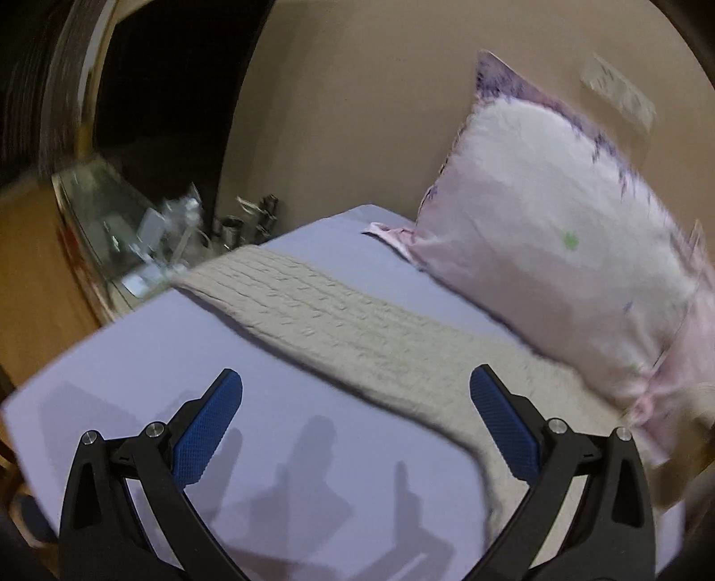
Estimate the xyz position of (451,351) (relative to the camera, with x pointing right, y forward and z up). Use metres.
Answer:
(0.085, 0.242, -0.054)

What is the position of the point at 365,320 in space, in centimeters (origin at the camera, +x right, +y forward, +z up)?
(0.6, 23.4, -2.4)

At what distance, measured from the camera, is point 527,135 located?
270 millimetres

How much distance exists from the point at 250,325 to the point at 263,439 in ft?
0.260

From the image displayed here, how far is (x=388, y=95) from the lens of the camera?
40.8 centimetres

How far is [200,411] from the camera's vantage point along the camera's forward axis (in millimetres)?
74

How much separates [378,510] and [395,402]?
7.8cm

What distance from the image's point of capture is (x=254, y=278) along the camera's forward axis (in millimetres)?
218

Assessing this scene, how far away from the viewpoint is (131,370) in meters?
0.124

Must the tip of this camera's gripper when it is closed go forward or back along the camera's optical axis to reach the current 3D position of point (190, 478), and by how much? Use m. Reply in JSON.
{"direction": "back", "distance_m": 0.074}

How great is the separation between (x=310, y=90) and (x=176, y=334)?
536 mm

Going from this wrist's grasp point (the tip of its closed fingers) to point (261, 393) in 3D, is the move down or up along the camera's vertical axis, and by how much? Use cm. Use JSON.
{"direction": "down", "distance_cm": 2.8}

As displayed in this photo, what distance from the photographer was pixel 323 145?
50.3 centimetres

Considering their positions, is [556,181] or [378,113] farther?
[378,113]

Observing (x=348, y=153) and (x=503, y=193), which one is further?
(x=348, y=153)

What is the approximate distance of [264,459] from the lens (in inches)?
4.97

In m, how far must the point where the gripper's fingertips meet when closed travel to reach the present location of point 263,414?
0.070

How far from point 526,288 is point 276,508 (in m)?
0.329

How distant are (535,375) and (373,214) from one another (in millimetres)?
339

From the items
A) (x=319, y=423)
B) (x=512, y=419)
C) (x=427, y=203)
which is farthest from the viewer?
(x=427, y=203)

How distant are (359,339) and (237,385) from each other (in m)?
0.121

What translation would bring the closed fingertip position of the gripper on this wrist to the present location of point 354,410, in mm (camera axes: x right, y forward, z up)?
(-3, 41, -44)

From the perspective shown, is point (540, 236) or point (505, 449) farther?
point (540, 236)

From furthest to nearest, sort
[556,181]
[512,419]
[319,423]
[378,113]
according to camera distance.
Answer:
[378,113] > [556,181] > [319,423] > [512,419]

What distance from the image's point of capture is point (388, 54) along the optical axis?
371 millimetres

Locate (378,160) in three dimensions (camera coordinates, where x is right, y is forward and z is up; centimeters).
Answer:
(3.6, 47.2, 24.5)

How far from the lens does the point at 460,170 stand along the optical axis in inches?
12.08
